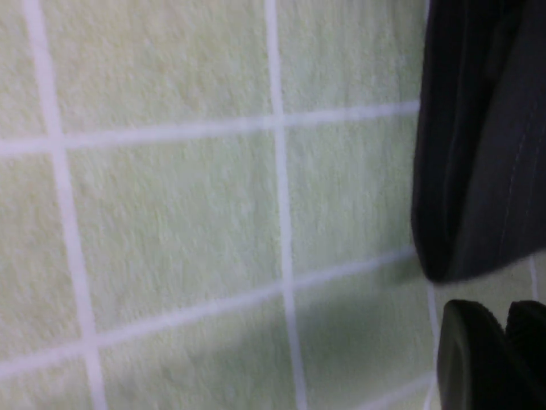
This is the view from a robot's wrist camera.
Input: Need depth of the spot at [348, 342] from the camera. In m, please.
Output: 0.136 meters
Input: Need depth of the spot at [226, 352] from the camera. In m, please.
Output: 0.120 meters
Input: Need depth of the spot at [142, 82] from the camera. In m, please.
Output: 0.099 meters
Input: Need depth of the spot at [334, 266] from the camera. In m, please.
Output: 0.130 meters
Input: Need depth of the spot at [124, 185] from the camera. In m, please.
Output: 0.101 meters
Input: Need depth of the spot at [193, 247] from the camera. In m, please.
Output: 0.111 meters
